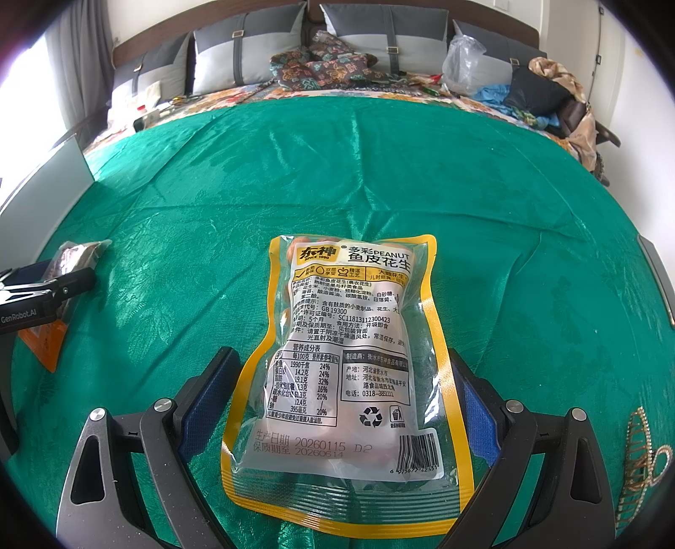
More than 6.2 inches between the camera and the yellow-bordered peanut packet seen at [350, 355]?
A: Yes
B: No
B: No
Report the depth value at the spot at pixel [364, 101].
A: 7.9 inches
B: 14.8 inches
B: 14.8 inches
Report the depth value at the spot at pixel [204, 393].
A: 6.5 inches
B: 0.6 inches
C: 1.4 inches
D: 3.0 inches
D: 3.0 inches
